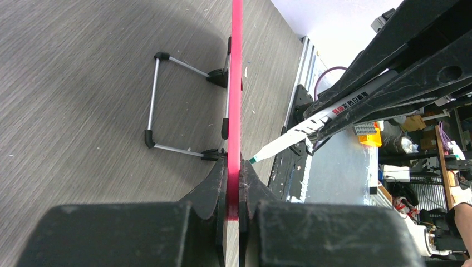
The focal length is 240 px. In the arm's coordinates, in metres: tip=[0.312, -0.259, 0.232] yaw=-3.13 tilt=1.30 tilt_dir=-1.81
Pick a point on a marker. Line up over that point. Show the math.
Marker: at (313, 123)
Spot straight below the gripper: (121, 190)
Gap right in the image ≈ 0.041 m
Gap up in the image ≈ 0.028 m
Image right, in the arm's axes = (cos(yaw), sin(yaw)) = (cos(-3.13), sin(-3.13)) = (-1.000, -0.012)
Image up, in the arm's axes = (-sin(yaw), cos(yaw)) = (0.012, -1.000)
Move = gap right × image right + gap up × image up = 0.041 × (-1.000, -0.012) + 0.028 × (0.012, -1.000) = (-0.041, -0.028) m
New position = tip + move = (0.312, -0.259) + (-0.041, -0.028) = (0.271, -0.287) m
Distance to move = √((-0.041)² + (-0.028)²) = 0.050 m
Lined up before the move (within 0.02 m)? 0.050 ≥ 0.02, so no
